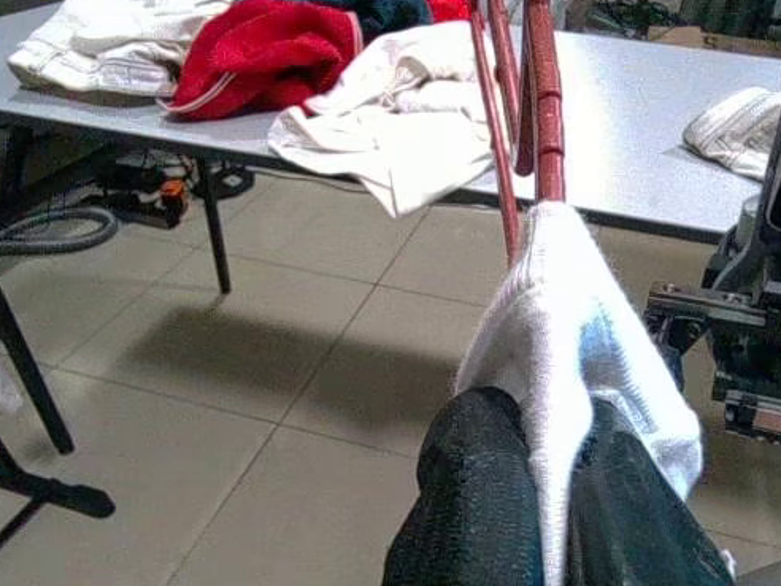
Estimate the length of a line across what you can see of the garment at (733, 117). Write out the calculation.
Physical span ≈ 8.9 cm
Opposite edges: (721, 163), (741, 91)
Span in the image = √((741 - 721)² + (163 - 91)²) = 75 px
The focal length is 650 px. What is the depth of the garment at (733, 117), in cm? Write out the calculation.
Distance from the camera = focal length · physical span / span in the image = 650 · 8.9 / 75 = 77.1 cm
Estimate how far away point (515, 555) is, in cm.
6.1
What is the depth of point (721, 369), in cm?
20.8
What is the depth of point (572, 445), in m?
0.073
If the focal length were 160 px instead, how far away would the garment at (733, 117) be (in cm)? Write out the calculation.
Distance from the camera = focal length · physical span / span in the image = 160 · 8.9 / 75 = 19.0 cm
